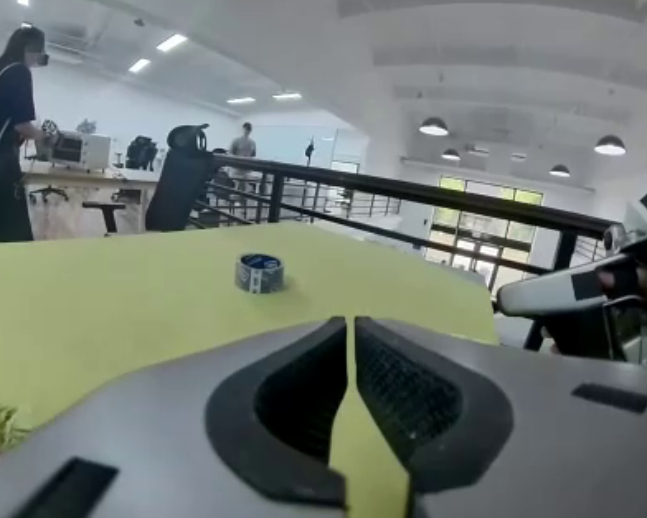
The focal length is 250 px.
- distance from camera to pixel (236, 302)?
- about 0.410m
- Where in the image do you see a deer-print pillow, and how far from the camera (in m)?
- I'd need a view that shows the deer-print pillow, and this one doesn't.
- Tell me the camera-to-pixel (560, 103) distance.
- about 2.909m
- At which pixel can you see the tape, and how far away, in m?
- (259, 271), 0.441m
